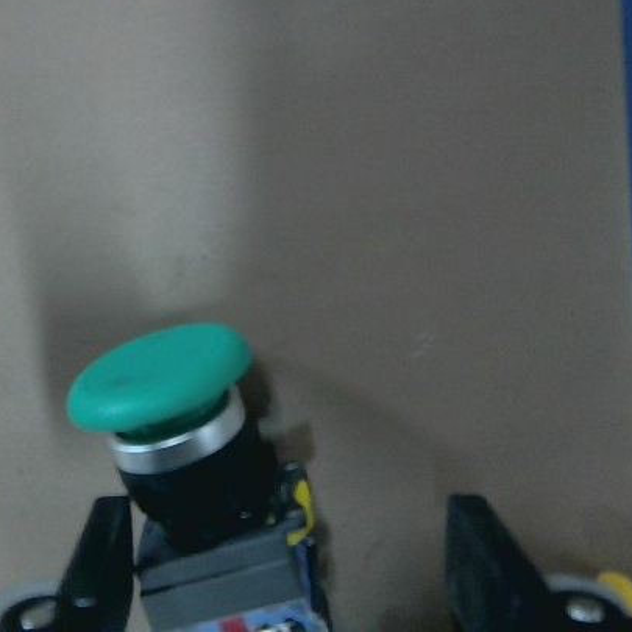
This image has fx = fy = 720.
### the move, not forward, that aims the claw at the green button (m)? No need to be exact.
left 0.03 m and up 0.04 m

